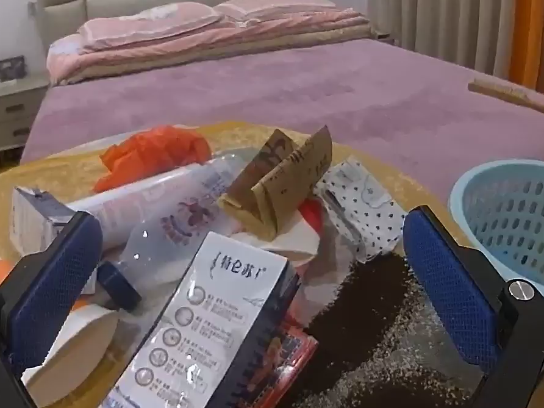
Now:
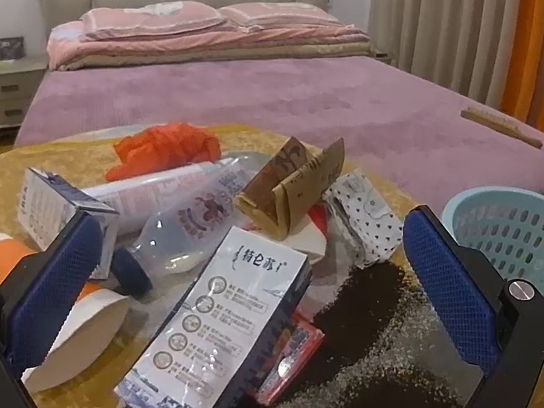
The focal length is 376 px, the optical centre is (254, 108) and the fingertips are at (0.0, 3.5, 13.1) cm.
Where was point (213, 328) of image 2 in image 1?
[192, 341]
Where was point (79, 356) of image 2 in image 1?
[70, 374]
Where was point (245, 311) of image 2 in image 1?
[225, 323]
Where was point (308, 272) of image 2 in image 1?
[293, 276]
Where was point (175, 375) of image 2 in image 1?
[157, 392]
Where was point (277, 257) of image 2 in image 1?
[255, 263]
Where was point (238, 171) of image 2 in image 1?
[222, 171]
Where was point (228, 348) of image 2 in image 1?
[208, 362]
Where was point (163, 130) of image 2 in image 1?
[147, 135]
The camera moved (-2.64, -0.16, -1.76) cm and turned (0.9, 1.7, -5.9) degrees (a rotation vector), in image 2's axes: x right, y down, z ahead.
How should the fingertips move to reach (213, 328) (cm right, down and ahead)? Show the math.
Match in image 1: (192, 341)
Lens distortion: too large to triangulate
Depth by eye ≈ 17.9 cm
Right of the camera ≈ -2.3 cm
Down from the camera ≈ 12.0 cm
Offset = (right, down, depth) − fingertips = (-2.3, 12.0, 17.9) − (0.0, 3.5, 13.1) = (-2.3, 8.5, 4.8) cm
If I closed now, would that point be between the fingertips? no
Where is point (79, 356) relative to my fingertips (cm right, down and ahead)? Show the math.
Match in image 1: (70, 374)
Lens distortion: too large to triangulate
Depth by eye ≈ 18.1 cm
Right of the camera ≈ -11.1 cm
Down from the camera ≈ 15.8 cm
Offset = (right, down, depth) − fingertips = (-11.1, 15.8, 18.1) − (0.0, 3.5, 13.1) = (-11.1, 12.3, 5.0) cm
If I closed now, would that point be between the fingertips? no
